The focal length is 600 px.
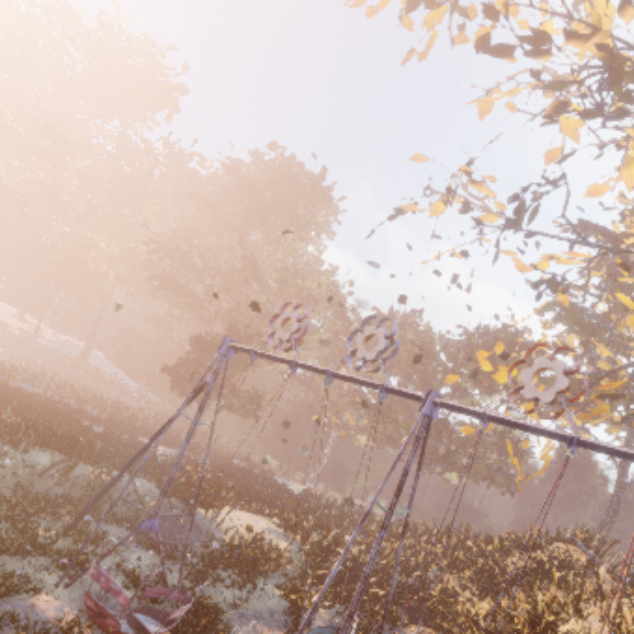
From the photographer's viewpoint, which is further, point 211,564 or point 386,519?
point 211,564

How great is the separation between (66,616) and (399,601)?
13.1 metres

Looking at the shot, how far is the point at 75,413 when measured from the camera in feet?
112

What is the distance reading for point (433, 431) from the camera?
4545cm

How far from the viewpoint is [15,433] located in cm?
2094

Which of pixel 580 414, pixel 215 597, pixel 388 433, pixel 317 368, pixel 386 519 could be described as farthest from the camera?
pixel 388 433

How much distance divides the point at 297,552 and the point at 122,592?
1062cm

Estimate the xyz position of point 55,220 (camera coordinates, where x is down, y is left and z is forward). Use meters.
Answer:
(-9.52, 27.20, 64.82)

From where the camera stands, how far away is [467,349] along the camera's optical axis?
158ft

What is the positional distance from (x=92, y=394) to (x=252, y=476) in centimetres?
1569

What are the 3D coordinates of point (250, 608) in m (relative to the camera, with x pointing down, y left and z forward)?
(7.72, 1.71, 15.04)

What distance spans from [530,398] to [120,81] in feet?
218

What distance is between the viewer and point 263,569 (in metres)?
17.5

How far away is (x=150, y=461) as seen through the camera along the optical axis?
2560cm

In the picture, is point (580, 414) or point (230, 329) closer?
point (580, 414)

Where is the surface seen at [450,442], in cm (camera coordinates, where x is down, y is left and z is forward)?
(1041, -1085, 4698)

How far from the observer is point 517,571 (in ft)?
66.1

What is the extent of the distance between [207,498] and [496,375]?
12430mm

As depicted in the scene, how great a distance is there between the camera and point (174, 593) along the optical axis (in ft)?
37.2

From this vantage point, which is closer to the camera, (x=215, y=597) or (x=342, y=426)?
(x=215, y=597)

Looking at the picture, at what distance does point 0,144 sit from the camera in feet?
184

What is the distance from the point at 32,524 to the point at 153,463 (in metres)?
10.6

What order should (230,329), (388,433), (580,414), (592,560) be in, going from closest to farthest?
(592,560), (580,414), (230,329), (388,433)
